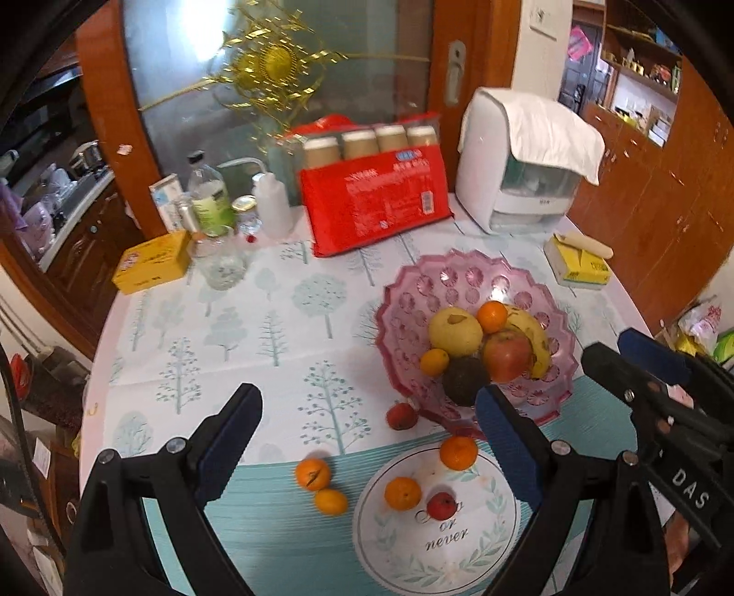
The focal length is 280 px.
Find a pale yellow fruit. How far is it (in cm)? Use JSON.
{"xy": [454, 332], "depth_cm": 33.1}
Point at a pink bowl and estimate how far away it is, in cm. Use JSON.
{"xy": [459, 280], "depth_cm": 41.1}
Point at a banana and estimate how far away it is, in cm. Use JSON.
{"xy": [521, 319], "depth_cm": 35.2}
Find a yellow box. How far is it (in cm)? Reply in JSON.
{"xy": [161, 259], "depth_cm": 43.6}
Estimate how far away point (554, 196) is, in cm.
45.1
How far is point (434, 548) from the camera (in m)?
0.23
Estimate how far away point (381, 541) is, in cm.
23.8
